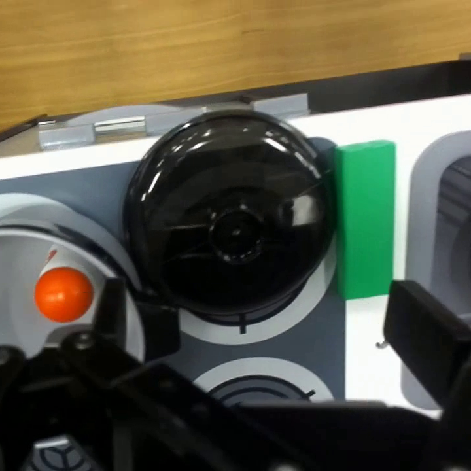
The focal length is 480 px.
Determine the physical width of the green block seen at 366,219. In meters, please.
0.031
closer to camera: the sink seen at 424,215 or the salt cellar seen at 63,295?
salt cellar
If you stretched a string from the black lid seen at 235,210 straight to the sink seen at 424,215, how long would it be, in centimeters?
11.5
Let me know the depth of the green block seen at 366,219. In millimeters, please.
268
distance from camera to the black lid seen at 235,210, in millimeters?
265
